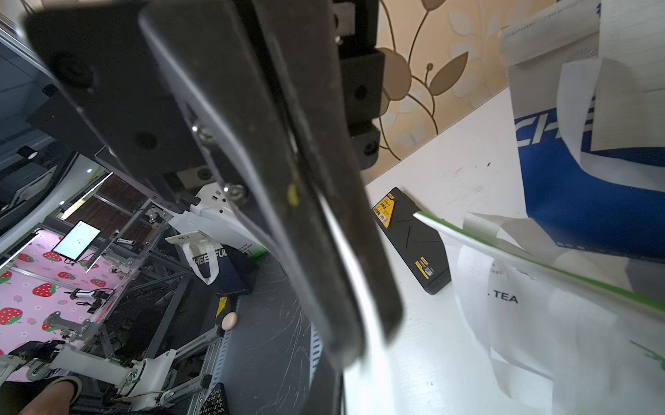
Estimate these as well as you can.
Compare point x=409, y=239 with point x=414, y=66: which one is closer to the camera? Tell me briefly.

Closer: point x=409, y=239

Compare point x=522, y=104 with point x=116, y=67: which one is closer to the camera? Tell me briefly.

Closer: point x=116, y=67

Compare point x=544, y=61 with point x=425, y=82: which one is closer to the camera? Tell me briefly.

Closer: point x=544, y=61

